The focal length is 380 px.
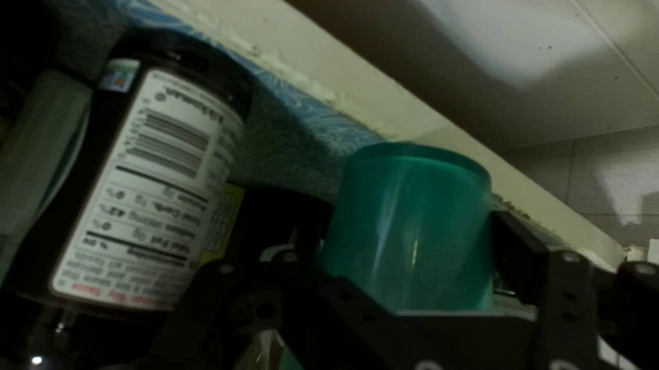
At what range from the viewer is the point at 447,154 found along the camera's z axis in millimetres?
145

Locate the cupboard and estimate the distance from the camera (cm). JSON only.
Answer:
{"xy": [356, 72], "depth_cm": 13.3}

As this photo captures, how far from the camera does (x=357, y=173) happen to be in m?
0.154

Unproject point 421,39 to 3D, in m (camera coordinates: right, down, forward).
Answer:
(0.055, -0.091, 0.232)

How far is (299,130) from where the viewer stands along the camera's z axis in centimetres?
16.2

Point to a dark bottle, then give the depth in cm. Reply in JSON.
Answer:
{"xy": [149, 174], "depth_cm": 9.8}

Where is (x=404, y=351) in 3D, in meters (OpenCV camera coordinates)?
(0.014, 0.032, 0.073)

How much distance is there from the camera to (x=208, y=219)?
4.51 inches

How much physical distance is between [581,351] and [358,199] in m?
0.090

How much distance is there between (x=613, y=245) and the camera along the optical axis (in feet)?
0.853

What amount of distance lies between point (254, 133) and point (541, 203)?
0.514ft

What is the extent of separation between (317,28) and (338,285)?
0.273 feet

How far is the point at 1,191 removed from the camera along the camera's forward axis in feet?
0.501

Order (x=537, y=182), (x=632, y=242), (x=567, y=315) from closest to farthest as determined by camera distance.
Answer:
(x=567, y=315) → (x=632, y=242) → (x=537, y=182)

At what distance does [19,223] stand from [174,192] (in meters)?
0.104

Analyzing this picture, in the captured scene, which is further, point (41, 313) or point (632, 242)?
point (632, 242)

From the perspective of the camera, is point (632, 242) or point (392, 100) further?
point (632, 242)

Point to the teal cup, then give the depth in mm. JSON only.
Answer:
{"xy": [412, 220], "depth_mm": 139}

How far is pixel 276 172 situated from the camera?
24.8 centimetres

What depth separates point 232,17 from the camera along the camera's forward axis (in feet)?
0.356
